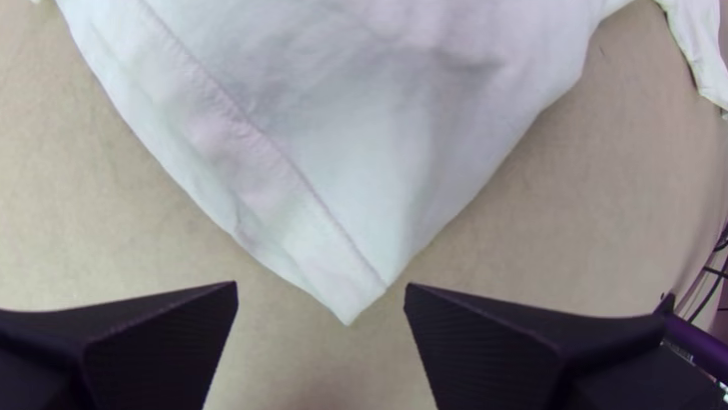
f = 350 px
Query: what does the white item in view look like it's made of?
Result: it looks like it's made of soft, thin woven fabric.
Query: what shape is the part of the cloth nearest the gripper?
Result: a pointed corner
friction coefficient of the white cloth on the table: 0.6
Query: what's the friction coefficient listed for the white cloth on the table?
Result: 0.6
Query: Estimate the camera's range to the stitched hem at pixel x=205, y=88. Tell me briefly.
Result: Approximately 113mm.
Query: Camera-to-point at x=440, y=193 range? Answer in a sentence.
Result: I'd say 142mm.
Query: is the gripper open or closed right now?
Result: open
